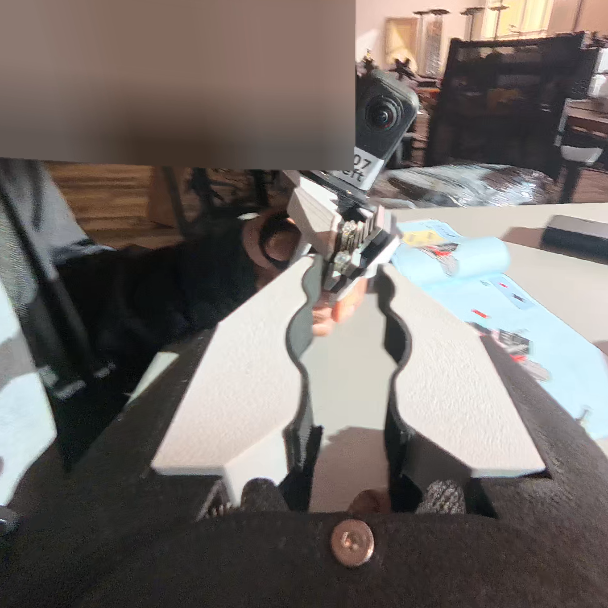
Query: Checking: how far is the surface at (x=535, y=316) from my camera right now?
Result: Around 31.1 cm.
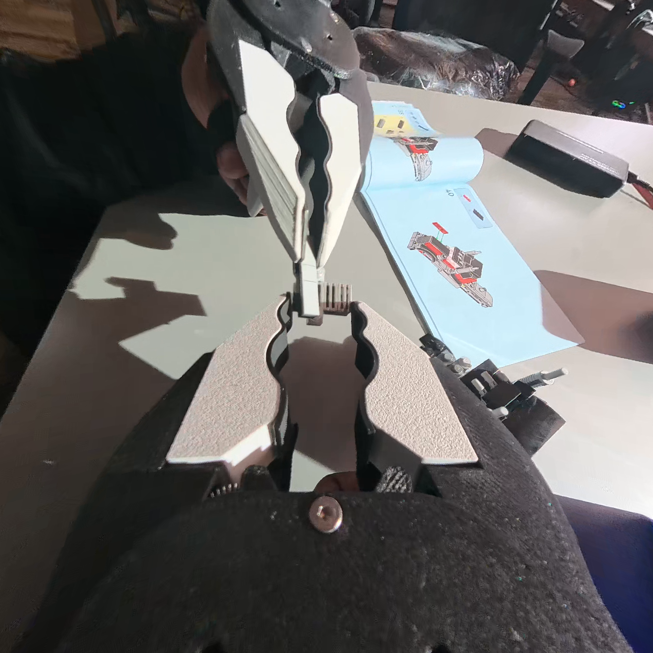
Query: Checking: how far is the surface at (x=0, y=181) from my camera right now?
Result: Around 19.0 cm.
